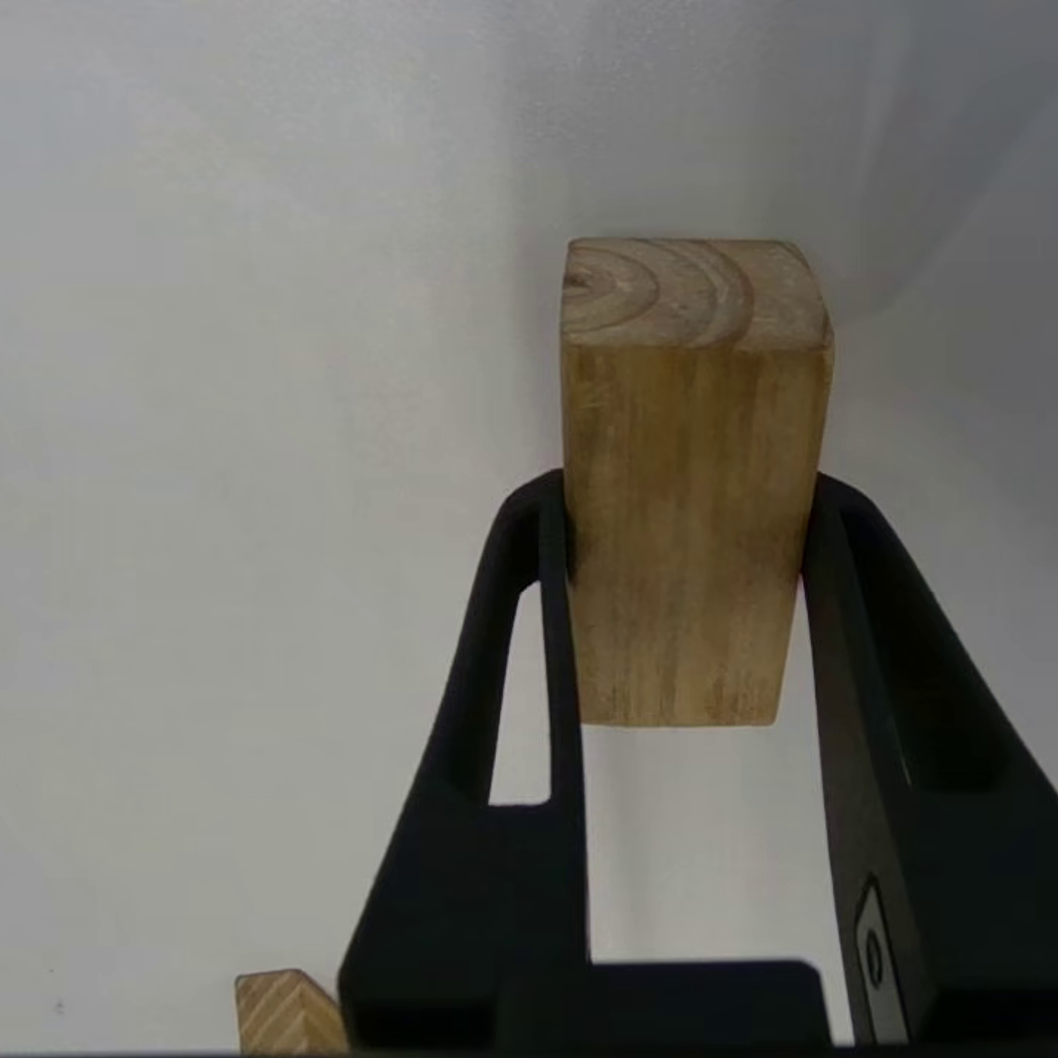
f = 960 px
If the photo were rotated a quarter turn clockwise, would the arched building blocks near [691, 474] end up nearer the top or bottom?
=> Bottom
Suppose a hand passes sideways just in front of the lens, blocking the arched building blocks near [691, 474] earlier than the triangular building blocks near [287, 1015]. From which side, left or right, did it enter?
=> Right
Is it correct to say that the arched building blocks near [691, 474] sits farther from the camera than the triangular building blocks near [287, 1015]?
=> No
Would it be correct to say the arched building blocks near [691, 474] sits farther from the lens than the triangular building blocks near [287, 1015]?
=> No
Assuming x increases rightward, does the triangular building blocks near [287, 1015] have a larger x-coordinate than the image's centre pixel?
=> No
